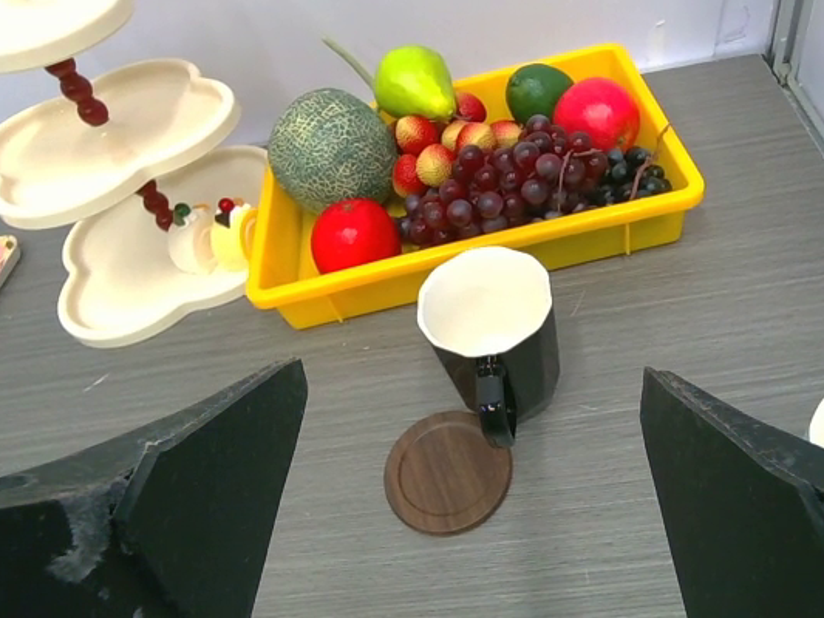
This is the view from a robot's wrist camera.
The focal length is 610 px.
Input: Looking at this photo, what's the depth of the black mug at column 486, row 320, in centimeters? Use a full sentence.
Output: The black mug at column 486, row 320 has a depth from the camera of 37.3 centimeters.
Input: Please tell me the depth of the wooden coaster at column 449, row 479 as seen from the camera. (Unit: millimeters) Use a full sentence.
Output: Seen from the camera, the wooden coaster at column 449, row 479 lies at a depth of 411 millimeters.
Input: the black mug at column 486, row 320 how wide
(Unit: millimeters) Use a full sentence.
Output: The real-world width of the black mug at column 486, row 320 is close to 74 millimeters.
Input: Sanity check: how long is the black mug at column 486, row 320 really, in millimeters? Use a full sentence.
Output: Along its longest axis, the black mug at column 486, row 320 measures 117 millimeters.
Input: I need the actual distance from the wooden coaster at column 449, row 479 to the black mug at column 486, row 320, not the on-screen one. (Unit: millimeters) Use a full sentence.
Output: Measured point to point, the wooden coaster at column 449, row 479 and the black mug at column 486, row 320 are 118 millimeters apart.
